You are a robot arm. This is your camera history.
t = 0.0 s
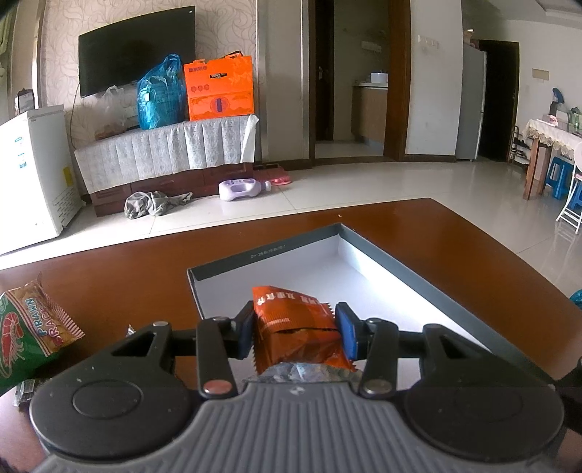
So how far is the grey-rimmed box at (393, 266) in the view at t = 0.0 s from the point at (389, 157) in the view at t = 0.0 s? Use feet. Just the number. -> 10.2
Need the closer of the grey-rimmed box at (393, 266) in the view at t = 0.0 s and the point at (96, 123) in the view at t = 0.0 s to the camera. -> grey-rimmed box at (393, 266) in the view at t = 0.0 s
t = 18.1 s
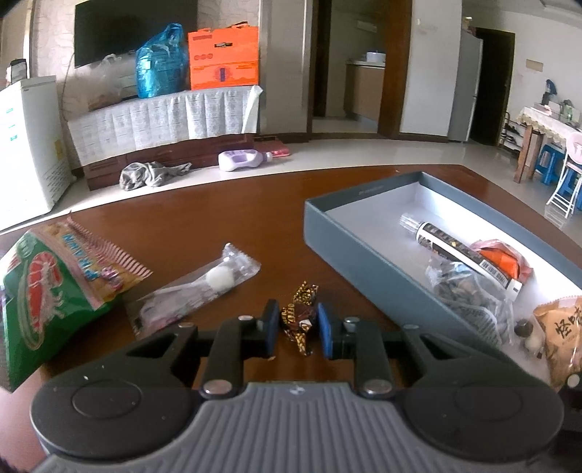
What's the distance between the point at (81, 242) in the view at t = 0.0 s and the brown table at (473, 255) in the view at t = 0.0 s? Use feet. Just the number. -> 6.3
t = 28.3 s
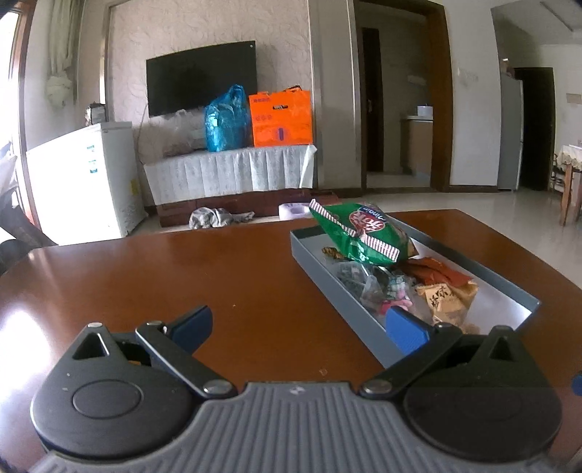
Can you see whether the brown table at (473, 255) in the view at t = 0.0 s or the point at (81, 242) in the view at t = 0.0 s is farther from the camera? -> point at (81, 242) in the view at t = 0.0 s
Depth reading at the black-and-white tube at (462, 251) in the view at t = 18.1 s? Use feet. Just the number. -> 0.7
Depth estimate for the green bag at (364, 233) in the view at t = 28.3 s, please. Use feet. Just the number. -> 0.9
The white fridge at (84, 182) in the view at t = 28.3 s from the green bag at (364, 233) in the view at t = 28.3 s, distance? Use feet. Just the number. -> 7.1
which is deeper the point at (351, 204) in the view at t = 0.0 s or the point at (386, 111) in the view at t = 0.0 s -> point at (386, 111) in the view at t = 0.0 s
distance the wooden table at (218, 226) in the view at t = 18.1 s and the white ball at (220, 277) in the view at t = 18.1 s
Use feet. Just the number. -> 0.3
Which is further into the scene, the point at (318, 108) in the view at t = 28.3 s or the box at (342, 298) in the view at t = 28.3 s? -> point at (318, 108) in the view at t = 28.3 s
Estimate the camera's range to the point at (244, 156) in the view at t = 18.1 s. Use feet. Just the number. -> 5.6
